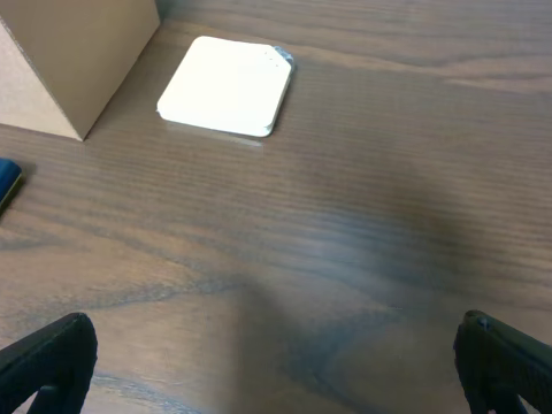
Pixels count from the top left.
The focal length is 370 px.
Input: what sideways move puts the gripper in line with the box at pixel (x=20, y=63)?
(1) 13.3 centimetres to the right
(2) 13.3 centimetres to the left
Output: 2
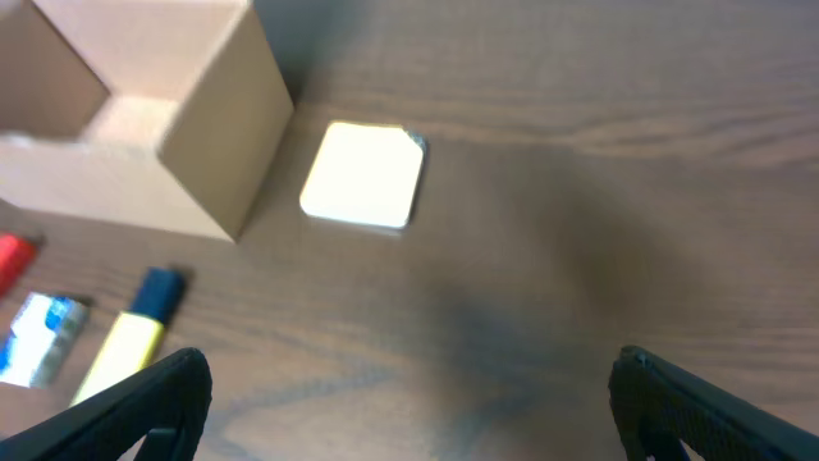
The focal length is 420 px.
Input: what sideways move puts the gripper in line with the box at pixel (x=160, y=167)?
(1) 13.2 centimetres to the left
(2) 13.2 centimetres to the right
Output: 1
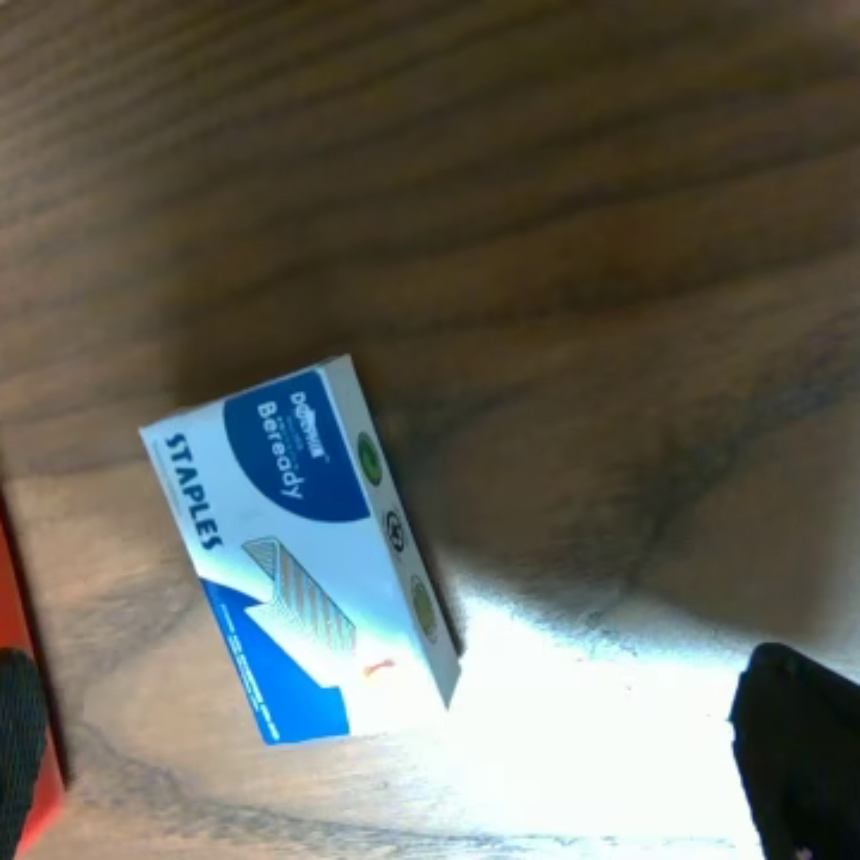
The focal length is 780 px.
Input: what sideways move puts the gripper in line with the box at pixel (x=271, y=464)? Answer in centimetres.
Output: 1.5 centimetres to the left
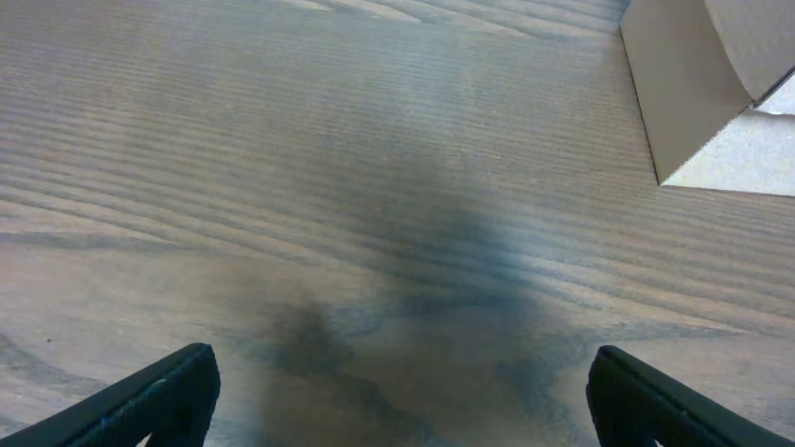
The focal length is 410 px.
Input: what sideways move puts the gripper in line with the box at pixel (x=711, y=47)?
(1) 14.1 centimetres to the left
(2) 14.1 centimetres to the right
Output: 2
